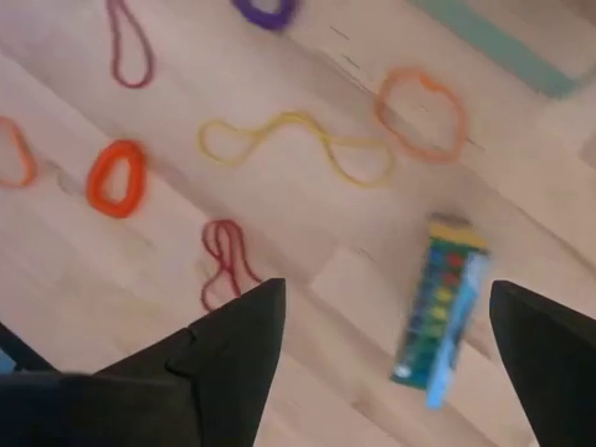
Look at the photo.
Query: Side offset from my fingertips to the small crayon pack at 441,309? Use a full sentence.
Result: Relative to the jaws, the side-to-side position of the small crayon pack at 441,309 is 28mm right.
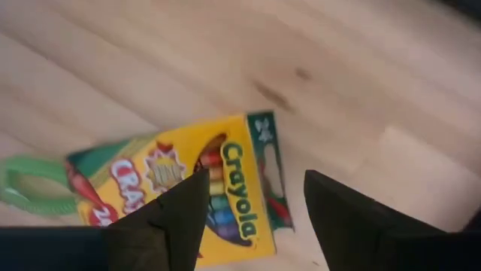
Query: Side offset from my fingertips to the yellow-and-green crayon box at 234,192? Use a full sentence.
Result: Relative to the jaws, the side-to-side position of the yellow-and-green crayon box at 234,192 is 12mm left.
